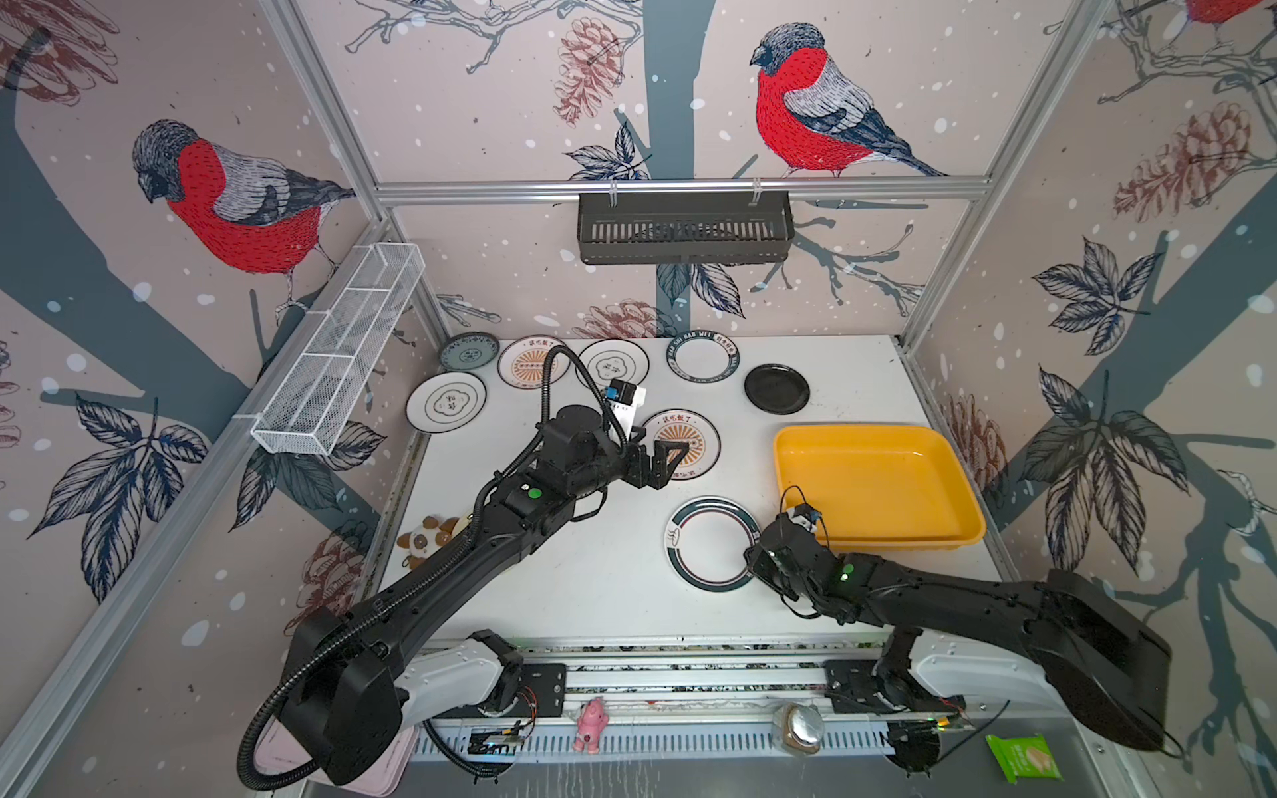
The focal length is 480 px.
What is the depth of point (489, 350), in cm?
121.3
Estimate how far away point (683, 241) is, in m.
1.06
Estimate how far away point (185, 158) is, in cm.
59.6
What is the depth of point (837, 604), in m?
0.61
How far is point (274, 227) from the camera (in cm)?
73.2
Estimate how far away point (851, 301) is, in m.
1.19
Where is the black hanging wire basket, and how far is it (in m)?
(644, 227), 1.076 m
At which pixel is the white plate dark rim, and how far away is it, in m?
(445, 401), 1.112 m
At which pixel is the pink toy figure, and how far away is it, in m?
(592, 717), 0.695 m
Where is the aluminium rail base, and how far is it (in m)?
(661, 699), 0.734 m
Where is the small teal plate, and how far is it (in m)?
(467, 350), 1.214 m
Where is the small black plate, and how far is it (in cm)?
(777, 389), 112.4 cm
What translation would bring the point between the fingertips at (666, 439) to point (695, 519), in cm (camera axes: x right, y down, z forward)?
6.0, 16.9, 15.8
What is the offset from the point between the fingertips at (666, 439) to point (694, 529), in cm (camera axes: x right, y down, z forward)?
5.6, 18.4, 14.4
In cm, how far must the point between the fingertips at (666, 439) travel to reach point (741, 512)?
25.9
